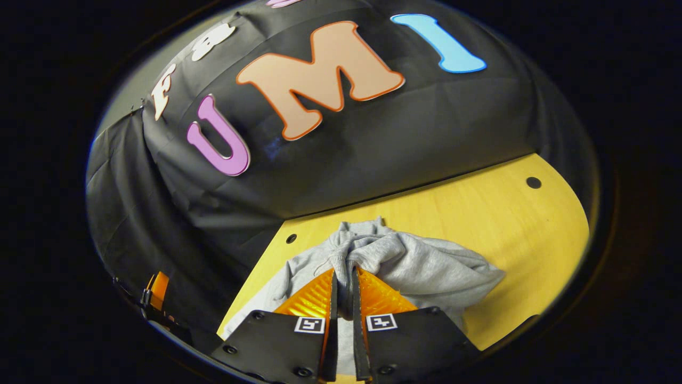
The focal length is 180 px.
the spot at pixel (381, 119) farther than the spot at pixel (411, 274) by ... 258 millimetres
